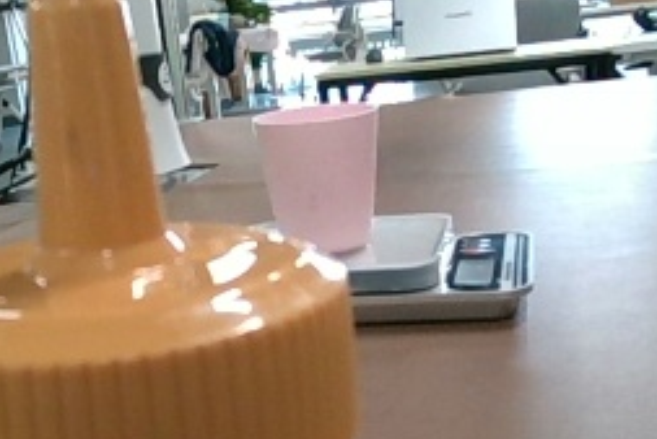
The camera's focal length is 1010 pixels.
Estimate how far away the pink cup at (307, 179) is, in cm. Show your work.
True span ≈ 6.6 cm
Opposite edges: (266, 179), (375, 179)
Span in the image = 375 − 266 = 109 px
Depth = focal length × true span / span in the image = 1010 × 6.6 / 109 = 61.2 cm
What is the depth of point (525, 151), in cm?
113.3
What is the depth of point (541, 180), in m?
0.97
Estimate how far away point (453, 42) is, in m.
2.93
